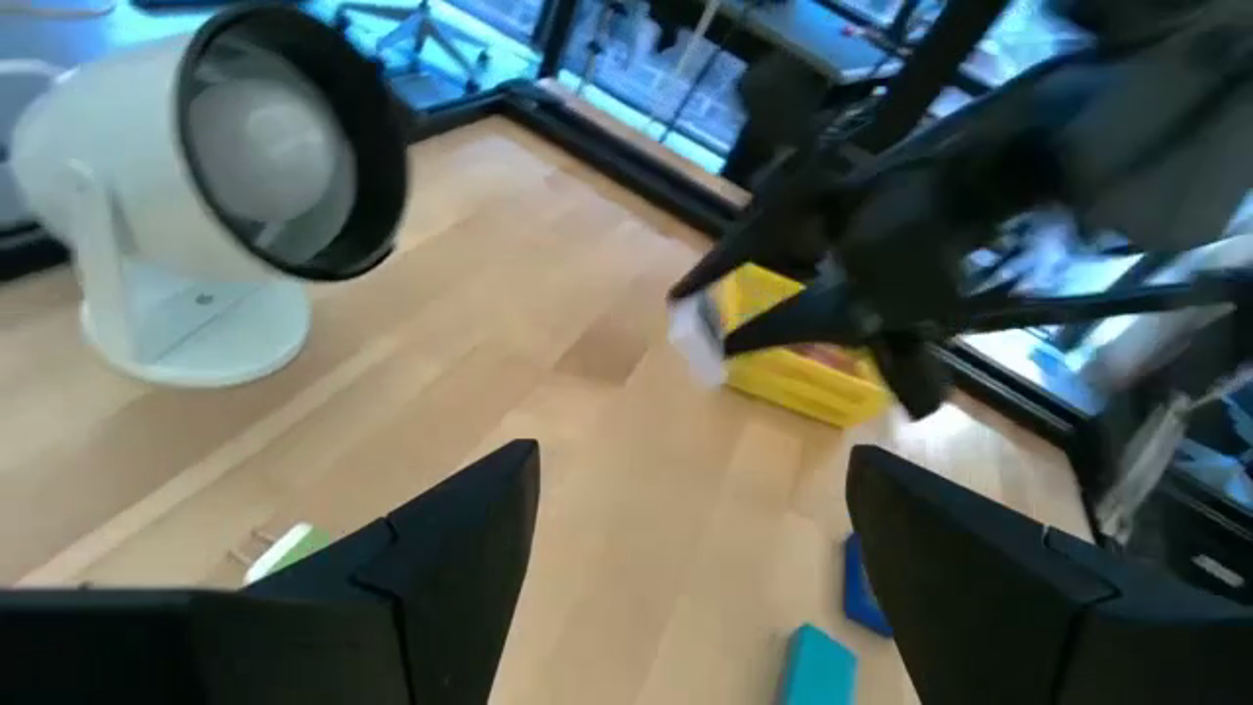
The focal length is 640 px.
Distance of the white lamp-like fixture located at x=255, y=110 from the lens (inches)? The white lamp-like fixture located at x=255, y=110 is at a depth of 10.0 in.
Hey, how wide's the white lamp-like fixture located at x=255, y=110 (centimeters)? The estimated width of the white lamp-like fixture located at x=255, y=110 is 14.7 cm.
